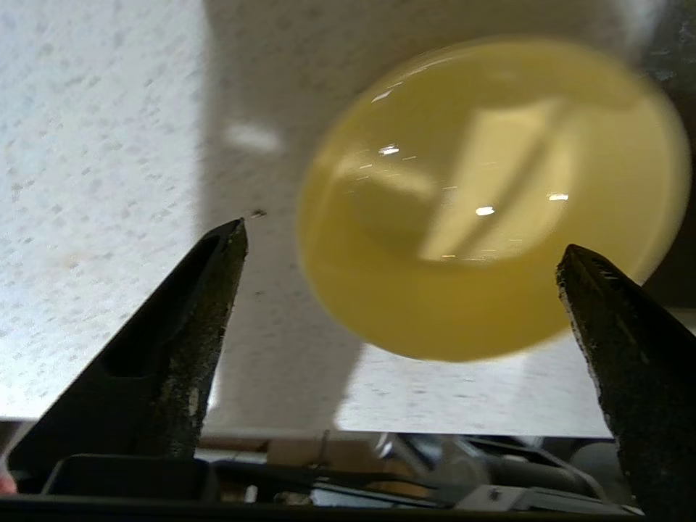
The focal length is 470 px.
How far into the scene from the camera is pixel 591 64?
144mm

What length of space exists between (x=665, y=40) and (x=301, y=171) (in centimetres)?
14.3

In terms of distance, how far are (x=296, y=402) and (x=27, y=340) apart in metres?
0.15

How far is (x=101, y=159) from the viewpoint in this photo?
0.630 feet

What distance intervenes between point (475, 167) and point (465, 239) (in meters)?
0.03

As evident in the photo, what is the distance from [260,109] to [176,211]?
0.06 m

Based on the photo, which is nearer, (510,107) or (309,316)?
(510,107)

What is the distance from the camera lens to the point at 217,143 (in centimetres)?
18.8

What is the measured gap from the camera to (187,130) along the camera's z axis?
0.18 m

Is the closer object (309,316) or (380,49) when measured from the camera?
(380,49)

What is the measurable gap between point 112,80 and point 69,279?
103 mm

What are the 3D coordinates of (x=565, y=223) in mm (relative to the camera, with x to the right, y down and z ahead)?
(87, -15, 185)

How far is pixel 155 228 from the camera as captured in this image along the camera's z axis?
21.1 centimetres

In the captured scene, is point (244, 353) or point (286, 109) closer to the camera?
point (286, 109)

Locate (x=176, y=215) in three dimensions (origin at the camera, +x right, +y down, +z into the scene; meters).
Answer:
(-0.074, -0.020, 0.207)

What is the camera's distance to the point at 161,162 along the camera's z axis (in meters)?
0.19

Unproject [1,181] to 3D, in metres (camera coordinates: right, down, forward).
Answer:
(-0.143, -0.033, 0.198)

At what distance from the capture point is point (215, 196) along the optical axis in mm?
201

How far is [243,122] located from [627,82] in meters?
0.13

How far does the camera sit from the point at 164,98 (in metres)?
0.18

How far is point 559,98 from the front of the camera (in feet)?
0.53
